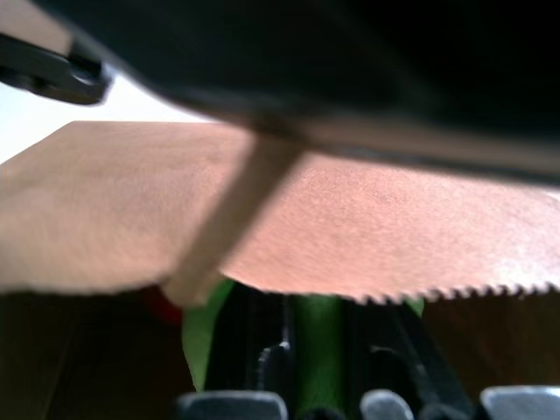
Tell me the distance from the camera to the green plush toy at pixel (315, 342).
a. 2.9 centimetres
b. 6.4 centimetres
b. 6.4 centimetres
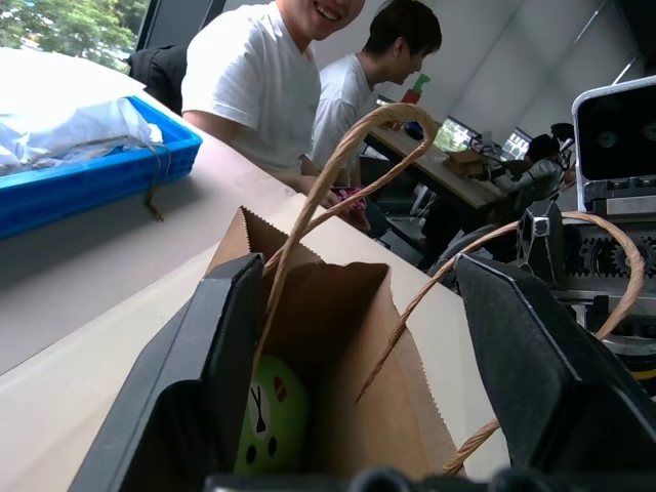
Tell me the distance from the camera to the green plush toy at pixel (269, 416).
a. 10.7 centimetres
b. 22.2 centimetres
b. 22.2 centimetres
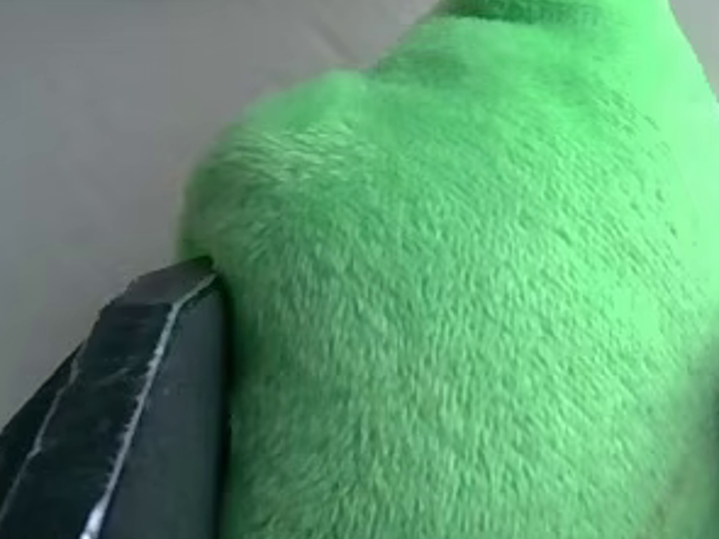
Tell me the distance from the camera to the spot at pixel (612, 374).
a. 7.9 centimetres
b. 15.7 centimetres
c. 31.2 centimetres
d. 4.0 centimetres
a. 7.9 centimetres
